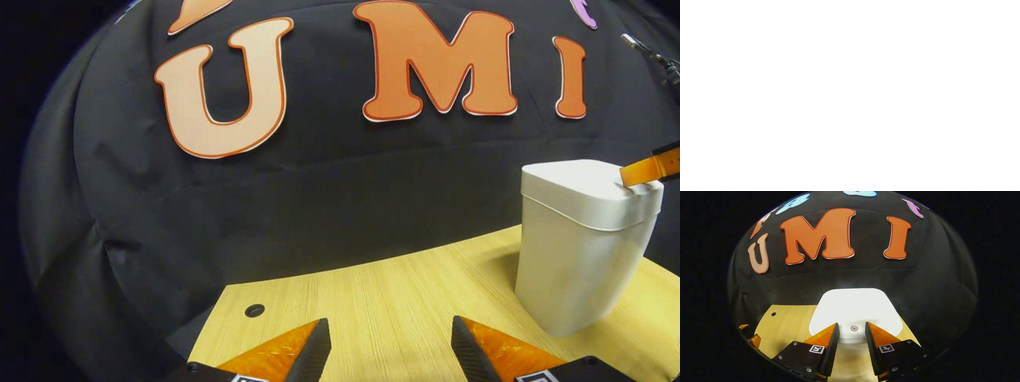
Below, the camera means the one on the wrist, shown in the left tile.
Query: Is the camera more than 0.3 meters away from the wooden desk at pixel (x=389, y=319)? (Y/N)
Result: Y
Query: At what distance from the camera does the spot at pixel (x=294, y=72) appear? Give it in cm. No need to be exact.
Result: 42 centimeters
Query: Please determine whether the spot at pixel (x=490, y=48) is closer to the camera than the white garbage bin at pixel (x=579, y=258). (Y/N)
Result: N
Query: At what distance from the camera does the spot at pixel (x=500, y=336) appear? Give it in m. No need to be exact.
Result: 0.09 meters
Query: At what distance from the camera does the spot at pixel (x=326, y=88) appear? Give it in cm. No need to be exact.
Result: 43 centimeters
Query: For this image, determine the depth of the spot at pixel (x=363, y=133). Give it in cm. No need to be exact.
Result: 47 centimeters
